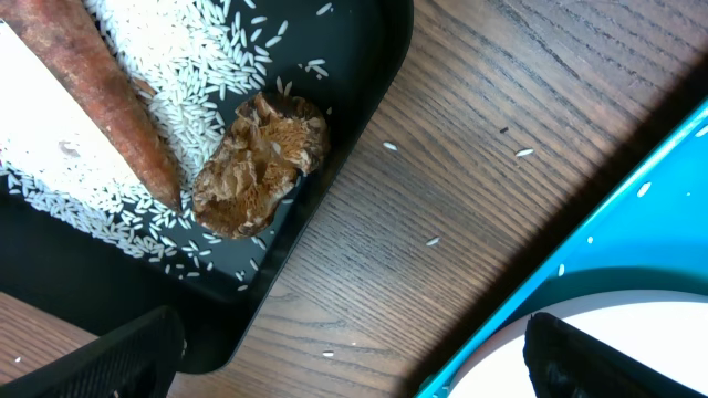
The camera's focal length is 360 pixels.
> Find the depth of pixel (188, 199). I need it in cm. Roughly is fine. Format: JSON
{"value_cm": 17}
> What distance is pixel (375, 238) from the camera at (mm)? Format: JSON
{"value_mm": 173}
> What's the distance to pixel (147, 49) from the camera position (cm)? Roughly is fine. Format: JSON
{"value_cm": 15}
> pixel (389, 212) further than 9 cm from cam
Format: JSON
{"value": true}
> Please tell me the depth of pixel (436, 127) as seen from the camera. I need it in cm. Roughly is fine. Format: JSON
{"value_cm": 15}
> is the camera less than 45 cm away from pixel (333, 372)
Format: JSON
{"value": true}
